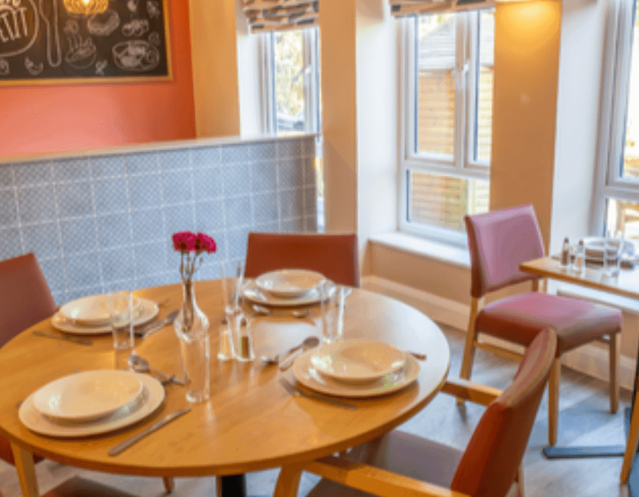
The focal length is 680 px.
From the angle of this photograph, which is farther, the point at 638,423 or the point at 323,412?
the point at 638,423

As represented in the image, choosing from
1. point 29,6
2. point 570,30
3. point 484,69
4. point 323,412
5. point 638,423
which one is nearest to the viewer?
point 323,412

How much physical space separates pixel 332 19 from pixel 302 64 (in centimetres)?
86

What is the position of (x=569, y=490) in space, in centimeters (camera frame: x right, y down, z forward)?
(84, 81, 234)

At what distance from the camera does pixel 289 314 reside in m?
1.99

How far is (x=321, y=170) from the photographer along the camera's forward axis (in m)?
4.49

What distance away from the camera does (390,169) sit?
13.9 ft

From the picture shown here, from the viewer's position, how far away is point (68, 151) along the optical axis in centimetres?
359

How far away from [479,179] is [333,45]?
3.85 ft

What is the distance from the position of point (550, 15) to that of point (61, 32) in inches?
137

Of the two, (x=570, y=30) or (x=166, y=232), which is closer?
(x=570, y=30)

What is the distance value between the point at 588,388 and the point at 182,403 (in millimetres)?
2207

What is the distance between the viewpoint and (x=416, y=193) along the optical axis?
4.30 metres

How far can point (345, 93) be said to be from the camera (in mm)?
4025

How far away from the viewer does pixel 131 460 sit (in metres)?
1.28

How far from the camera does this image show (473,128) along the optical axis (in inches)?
151

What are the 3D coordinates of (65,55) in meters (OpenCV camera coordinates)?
(-1.85, -1.41, 4.91)

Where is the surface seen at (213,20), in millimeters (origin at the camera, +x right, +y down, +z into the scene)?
(-808, -1744, 5166)

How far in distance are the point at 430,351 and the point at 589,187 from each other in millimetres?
1961

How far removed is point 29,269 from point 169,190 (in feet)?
5.29

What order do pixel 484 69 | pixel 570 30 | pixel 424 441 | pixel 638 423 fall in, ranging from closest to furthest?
pixel 424 441, pixel 638 423, pixel 570 30, pixel 484 69

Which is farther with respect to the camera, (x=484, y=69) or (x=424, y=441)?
(x=484, y=69)

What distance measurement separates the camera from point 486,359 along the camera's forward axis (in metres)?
3.40
